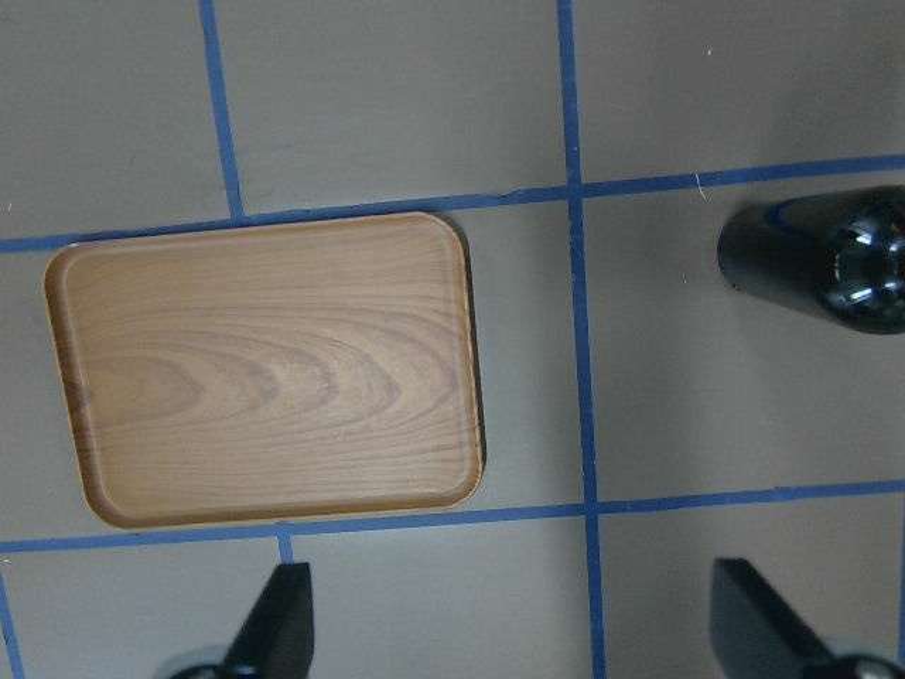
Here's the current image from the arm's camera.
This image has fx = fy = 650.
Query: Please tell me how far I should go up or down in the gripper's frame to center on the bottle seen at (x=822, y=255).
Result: For the arm to point straight at the bottle seen at (x=822, y=255), its up/down shift in the gripper's frame is 3.3 in up.
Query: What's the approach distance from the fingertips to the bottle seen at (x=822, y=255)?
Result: Only counting the approach direction, the bottle seen at (x=822, y=255) is forward of the fingertip plane by 6.8 in.
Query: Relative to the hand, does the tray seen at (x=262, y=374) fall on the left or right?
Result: Compared with the jaws, the tray seen at (x=262, y=374) is off to the left.
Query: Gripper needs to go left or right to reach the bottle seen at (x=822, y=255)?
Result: Aligning the TCP with the bottle seen at (x=822, y=255) requires a shift to the right.
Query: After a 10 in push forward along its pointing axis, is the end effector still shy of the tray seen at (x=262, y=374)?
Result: yes
